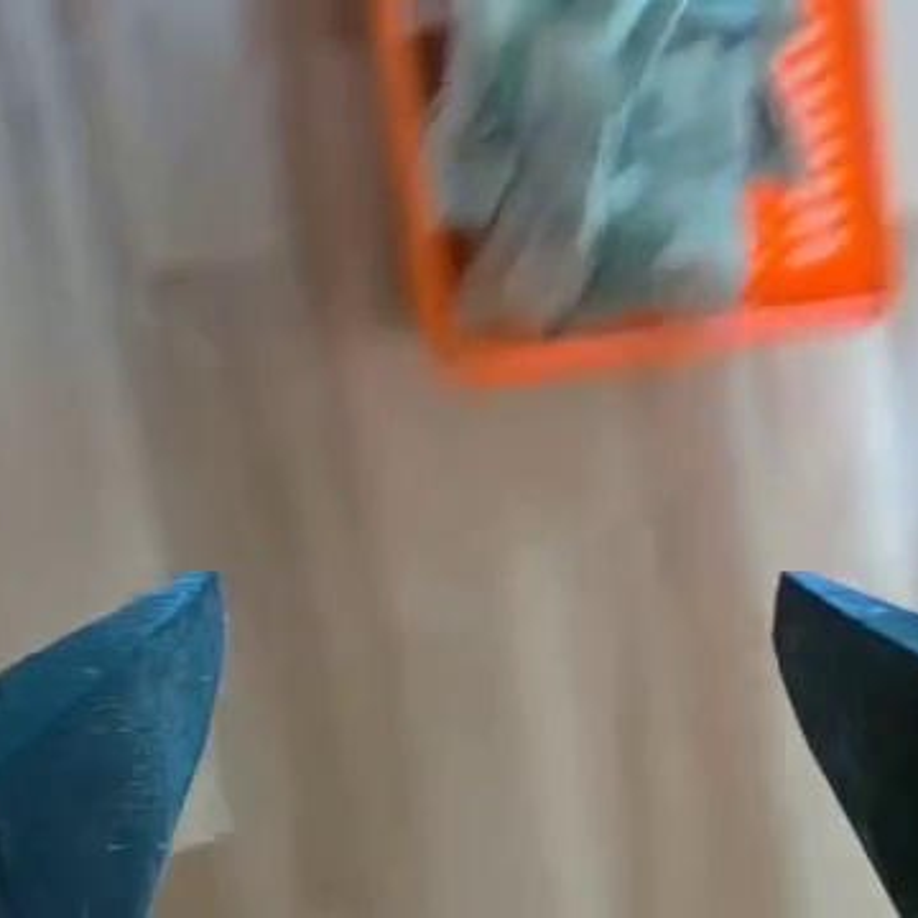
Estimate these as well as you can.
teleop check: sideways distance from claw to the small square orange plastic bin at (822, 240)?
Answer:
80 mm to the right
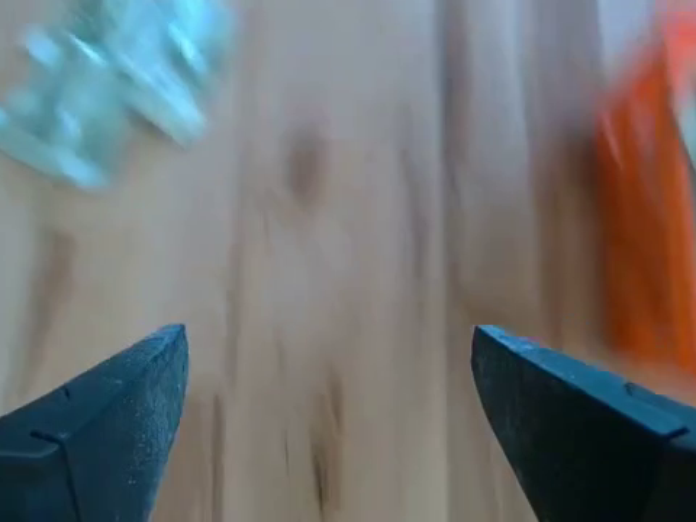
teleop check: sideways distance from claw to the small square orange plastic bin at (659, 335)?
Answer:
132 mm to the right
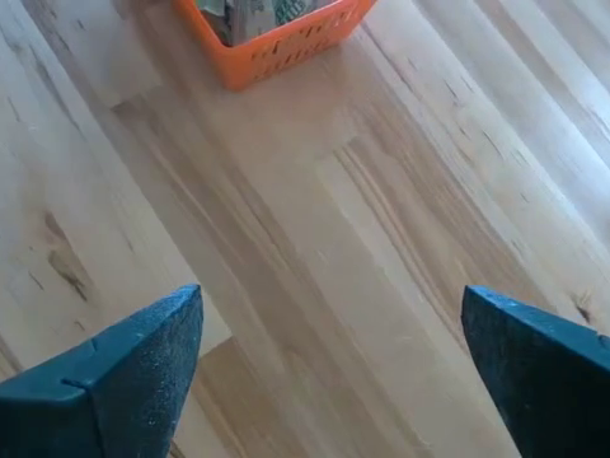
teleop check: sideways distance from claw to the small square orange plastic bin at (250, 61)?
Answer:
35 mm to the left
